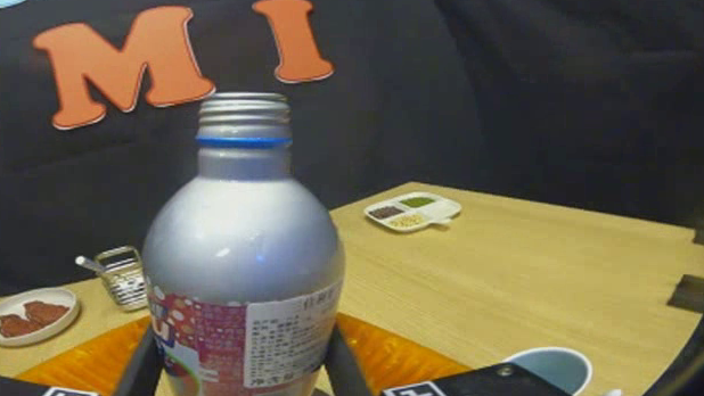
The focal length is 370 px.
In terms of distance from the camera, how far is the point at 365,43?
764mm

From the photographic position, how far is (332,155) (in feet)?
2.539

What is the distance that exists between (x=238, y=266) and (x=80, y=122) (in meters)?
0.634

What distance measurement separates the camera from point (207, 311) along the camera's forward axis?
9.2 centimetres

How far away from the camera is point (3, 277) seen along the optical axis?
1.577 feet

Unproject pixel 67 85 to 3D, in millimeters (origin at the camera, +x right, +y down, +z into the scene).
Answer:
(-483, -236, 488)

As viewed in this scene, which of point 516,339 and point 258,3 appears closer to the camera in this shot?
point 516,339

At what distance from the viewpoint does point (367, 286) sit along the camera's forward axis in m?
0.423

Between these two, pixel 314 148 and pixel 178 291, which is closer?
pixel 178 291

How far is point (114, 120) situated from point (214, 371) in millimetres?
621

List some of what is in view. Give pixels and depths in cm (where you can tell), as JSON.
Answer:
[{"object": "bottle", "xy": [243, 298], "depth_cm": 9.2}, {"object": "table", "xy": [516, 277]}, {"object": "cup", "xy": [550, 364]}]

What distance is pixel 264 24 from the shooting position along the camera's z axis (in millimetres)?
650

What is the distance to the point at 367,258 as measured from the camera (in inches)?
19.18

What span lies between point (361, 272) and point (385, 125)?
1.533 feet

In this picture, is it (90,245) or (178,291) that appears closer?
(178,291)

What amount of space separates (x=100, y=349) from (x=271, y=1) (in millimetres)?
758

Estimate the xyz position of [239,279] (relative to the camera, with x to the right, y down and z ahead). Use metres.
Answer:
(-0.028, 0.025, 0.091)

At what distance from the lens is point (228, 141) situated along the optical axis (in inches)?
3.87
